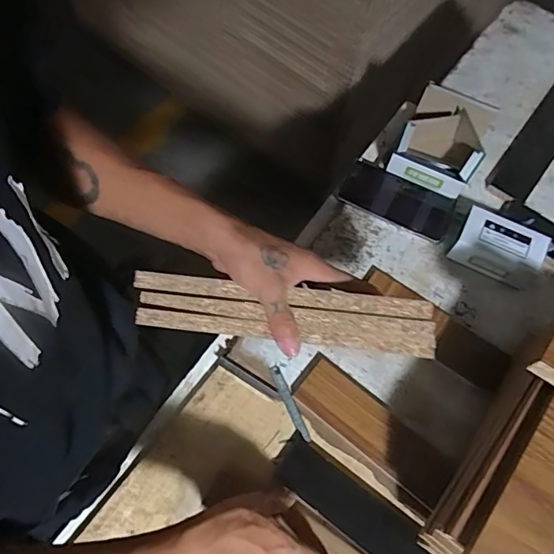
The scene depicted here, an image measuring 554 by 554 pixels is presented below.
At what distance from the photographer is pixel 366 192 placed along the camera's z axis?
73.0cm

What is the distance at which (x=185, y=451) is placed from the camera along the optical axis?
59.4cm

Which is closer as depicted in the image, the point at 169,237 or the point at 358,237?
the point at 169,237

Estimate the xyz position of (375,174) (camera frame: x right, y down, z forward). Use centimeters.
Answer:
(14.7, -15.3, 74.5)

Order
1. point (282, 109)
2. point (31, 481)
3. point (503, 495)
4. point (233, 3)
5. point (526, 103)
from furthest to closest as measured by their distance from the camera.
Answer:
point (282, 109) > point (233, 3) > point (526, 103) > point (503, 495) > point (31, 481)

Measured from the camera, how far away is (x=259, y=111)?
1.400 meters

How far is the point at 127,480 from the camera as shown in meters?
0.582

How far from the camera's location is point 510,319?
677 mm

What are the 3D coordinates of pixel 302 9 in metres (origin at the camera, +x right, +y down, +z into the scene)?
(0.054, -0.567, 1.062)

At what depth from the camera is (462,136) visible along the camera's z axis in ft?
2.460

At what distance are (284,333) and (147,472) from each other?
29.7cm

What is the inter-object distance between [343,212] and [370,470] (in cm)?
35.6

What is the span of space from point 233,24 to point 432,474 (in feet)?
3.660

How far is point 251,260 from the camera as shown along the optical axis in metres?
0.416

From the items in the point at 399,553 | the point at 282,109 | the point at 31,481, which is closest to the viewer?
the point at 31,481

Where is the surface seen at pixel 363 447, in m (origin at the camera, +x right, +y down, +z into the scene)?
(0.104, 0.205, 0.588)

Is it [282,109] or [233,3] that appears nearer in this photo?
[233,3]

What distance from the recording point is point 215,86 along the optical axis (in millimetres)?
1448

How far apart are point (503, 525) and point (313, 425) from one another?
0.791 feet

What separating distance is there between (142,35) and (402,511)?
5.083 feet

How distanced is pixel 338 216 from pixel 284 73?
2.159 ft

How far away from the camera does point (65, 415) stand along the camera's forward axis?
0.373 metres

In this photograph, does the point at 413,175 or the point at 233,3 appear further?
the point at 233,3
